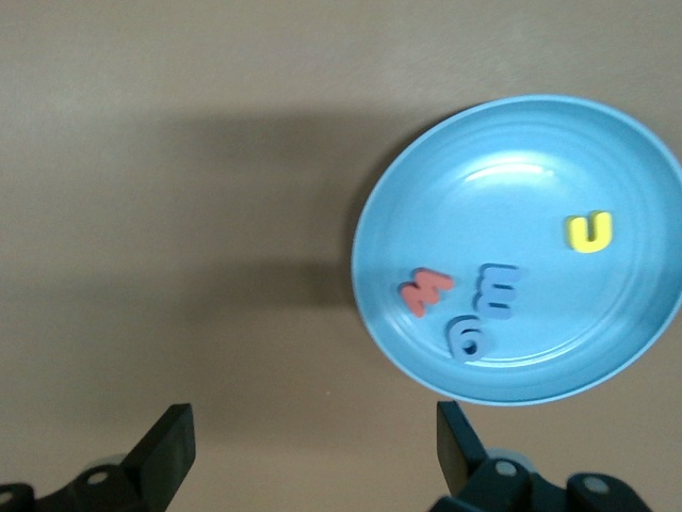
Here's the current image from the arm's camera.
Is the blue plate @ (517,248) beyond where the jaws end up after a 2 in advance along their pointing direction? Yep
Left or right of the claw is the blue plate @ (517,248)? right
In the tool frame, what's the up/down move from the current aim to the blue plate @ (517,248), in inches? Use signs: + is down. -2.1
